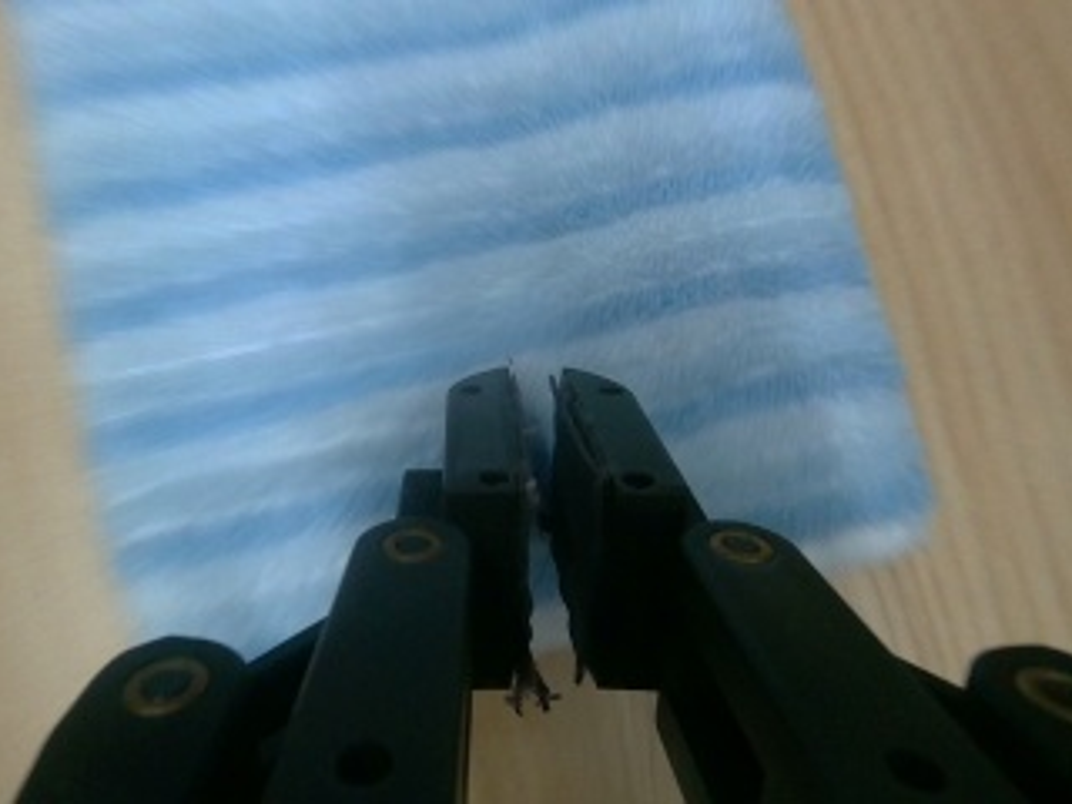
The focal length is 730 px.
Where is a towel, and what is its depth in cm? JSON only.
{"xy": [457, 252], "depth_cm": 14.3}
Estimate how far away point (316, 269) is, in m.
0.140
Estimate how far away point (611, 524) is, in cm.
7.8
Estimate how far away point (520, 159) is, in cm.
14.6
